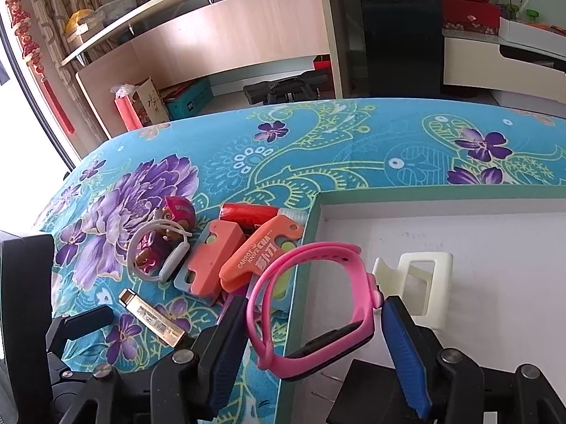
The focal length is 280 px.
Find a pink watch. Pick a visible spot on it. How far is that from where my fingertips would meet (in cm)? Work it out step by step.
Where the fingertips would meet: at (316, 307), depth ≈ 12.9 cm
Pink watch: at (334, 344), depth ≈ 10.9 cm
Ahead = object depth - fingertip depth = 10.9 - 12.9 = -2.0 cm
Right of the fingertips ≈ 0.7 cm
Down from the fingertips ≈ 1.1 cm
Total distance = sqrt(ahead^2 + right^2 + down^2) = sqrt((-2.0)^2 + 0.7^2 + 1.1^2) = 2.4 cm
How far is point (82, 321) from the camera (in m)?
0.17
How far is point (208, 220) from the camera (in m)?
0.26
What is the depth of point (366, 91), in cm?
126.6
